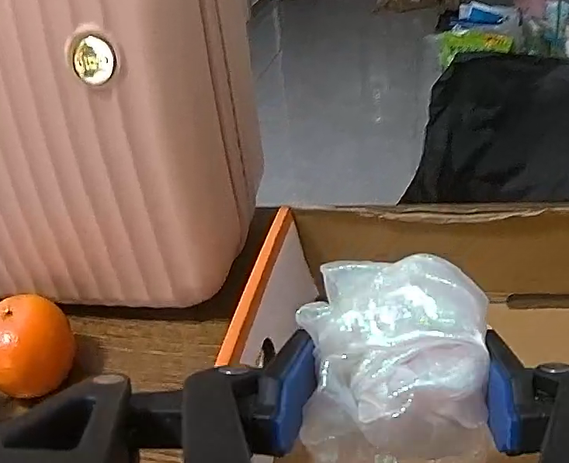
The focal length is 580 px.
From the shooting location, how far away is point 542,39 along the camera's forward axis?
2021 millimetres

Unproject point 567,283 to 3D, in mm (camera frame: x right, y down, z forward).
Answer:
(171, 33, 324)

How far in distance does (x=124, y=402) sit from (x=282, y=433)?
0.030 meters

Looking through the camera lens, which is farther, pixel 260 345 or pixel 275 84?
pixel 275 84

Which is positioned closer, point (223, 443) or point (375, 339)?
point (223, 443)

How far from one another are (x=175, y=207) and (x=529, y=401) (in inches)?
9.59

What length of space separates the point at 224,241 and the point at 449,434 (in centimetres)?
23.5

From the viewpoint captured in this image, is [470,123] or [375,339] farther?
[470,123]

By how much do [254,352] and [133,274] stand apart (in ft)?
0.381

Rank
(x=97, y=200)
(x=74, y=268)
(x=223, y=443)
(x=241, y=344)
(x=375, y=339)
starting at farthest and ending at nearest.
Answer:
(x=74, y=268) > (x=97, y=200) > (x=241, y=344) > (x=375, y=339) > (x=223, y=443)

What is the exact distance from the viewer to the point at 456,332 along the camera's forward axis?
0.124 m

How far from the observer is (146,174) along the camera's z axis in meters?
0.304

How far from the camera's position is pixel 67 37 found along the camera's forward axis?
0.871 ft

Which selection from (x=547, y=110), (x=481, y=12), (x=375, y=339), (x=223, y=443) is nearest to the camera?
(x=223, y=443)

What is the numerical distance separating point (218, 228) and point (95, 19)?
139mm

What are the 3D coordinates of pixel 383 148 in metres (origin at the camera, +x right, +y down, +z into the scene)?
(0.384, -0.325, 2.245)

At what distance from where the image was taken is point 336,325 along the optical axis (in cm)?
13.7

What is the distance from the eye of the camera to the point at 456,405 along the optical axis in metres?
0.121

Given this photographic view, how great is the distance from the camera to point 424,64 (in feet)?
9.602

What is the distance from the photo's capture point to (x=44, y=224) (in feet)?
1.105

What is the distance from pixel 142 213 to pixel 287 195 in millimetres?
1740

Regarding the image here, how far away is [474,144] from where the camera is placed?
103.4cm

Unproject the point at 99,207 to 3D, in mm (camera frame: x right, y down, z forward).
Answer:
(-107, -12, 322)
